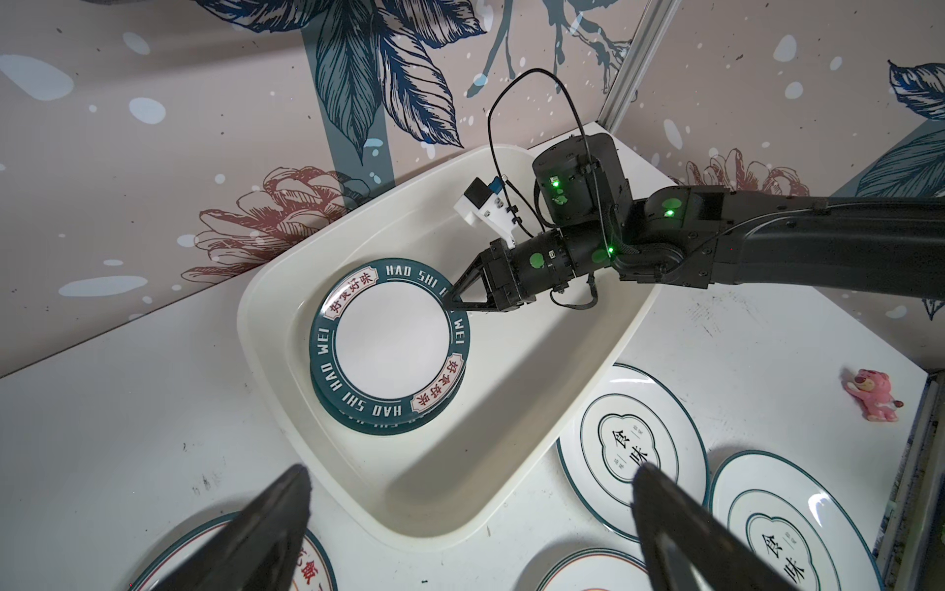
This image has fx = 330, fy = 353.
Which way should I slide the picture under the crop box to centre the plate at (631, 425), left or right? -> left
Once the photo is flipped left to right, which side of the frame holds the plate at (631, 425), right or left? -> left
